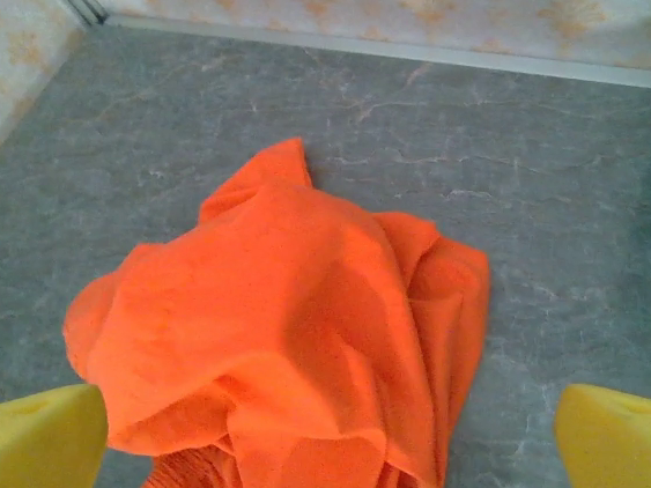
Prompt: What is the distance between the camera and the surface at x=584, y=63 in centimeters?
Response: 44.5 centimeters

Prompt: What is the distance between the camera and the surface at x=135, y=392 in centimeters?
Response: 26.7 centimeters

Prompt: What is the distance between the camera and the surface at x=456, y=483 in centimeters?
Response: 32.6 centimeters

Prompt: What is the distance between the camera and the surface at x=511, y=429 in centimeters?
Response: 33.0 centimeters

